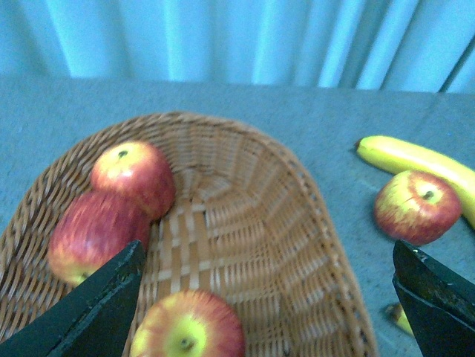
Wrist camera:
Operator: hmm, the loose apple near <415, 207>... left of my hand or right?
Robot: Confirmed: right.
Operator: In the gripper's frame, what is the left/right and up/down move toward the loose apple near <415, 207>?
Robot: Go 0.150 meters right and 0.080 meters down.
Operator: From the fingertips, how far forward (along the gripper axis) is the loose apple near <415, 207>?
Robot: About 0.137 meters, forward only.
